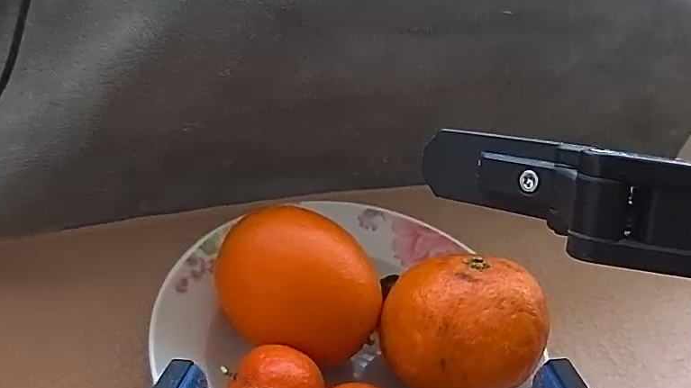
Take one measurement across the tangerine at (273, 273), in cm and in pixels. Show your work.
Actual size ≈ 7.1 cm
Opposite edges: (216, 255), (380, 308)
Apparent size = √((380 - 216)² + (308 - 255)²) = 172 px
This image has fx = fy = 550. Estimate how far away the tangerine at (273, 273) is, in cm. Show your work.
Distance = focal length × actual size / apparent size = 550 × 7.1 / 172 = 22.7 cm
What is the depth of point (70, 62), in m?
0.20
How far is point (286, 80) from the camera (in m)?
0.25
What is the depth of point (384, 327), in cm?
22.6
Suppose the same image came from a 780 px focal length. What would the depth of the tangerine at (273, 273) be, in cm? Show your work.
Distance = focal length × actual size / apparent size = 780 × 7.1 / 172 = 32.2 cm
